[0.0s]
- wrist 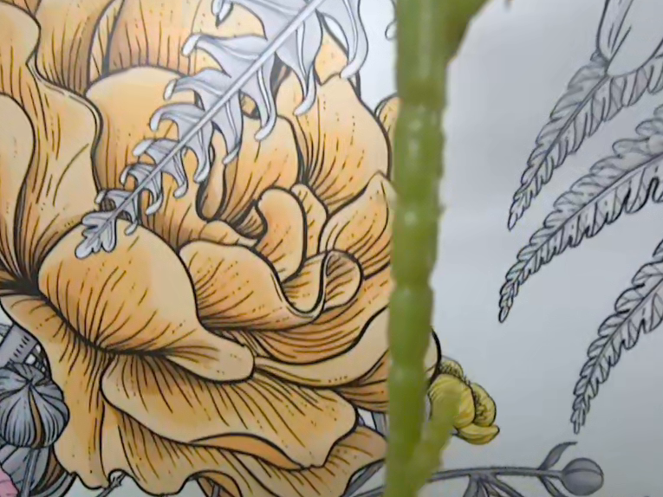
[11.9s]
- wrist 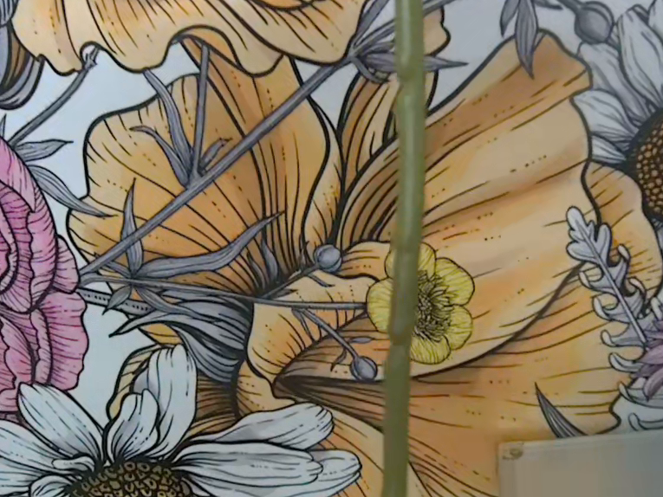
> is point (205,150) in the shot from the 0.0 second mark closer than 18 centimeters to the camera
Nope
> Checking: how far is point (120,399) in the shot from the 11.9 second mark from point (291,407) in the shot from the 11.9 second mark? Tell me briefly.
11.4 centimeters or so.
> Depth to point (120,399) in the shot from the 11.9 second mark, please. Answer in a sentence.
The depth is 38.2 centimeters.
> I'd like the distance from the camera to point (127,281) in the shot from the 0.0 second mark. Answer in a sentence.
It's 33.4 centimeters away.
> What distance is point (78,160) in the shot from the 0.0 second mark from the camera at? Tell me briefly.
Close to 33.0 centimeters.
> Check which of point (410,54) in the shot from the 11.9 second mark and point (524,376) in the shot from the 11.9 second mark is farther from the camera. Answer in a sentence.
Point (524,376) in the shot from the 11.9 second mark is farther.
